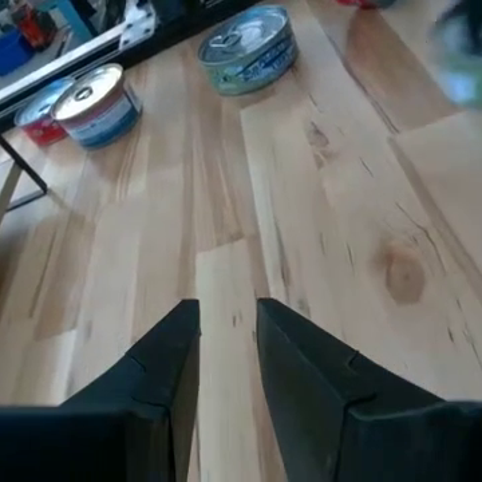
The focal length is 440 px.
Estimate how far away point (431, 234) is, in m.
0.21
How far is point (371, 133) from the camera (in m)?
0.28
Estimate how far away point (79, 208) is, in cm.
38.2
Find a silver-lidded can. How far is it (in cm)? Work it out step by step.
Pixel: (248, 51)
Edges: (207, 73), (291, 29)
Apparent size = √((291 − 207)² + (73 − 29)²) = 95 px
True size ≈ 7.8 cm
Distance = focal length × true size ÷ apparent size = 440 × 7.8 ÷ 95 = 36.1 cm
